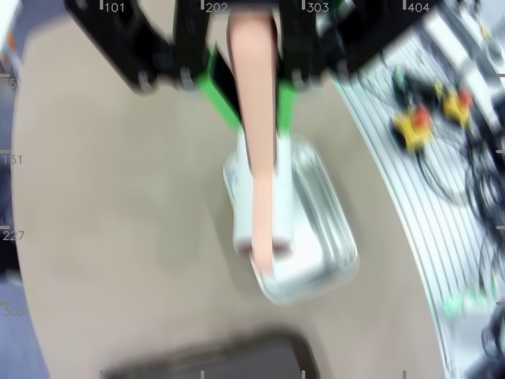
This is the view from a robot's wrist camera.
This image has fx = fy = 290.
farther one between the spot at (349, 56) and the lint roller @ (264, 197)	The lint roller @ (264, 197)
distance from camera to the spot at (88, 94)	42 cm
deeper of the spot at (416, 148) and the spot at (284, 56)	The spot at (416, 148)
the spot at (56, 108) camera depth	41 cm
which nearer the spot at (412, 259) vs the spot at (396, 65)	The spot at (412, 259)
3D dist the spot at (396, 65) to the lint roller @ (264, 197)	73 cm
